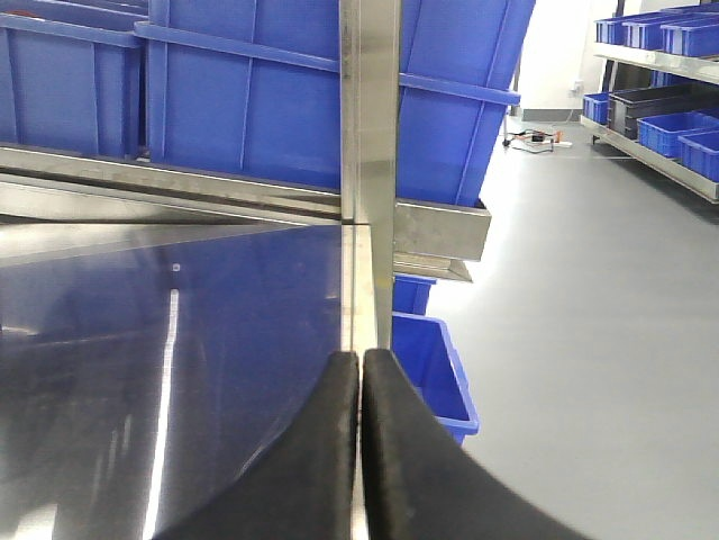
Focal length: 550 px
### How far does the camera sit from the spot at pixel column 312, row 367 in mm?
401mm

### How far does the camera sit from the spot at pixel column 422, row 482 in mm?
71mm

### How far does the camera sit from the spot at pixel column 565, row 510 in mm?
1250mm

### How far does the camera sit from the spot at pixel column 308, row 471 in mm?
72mm

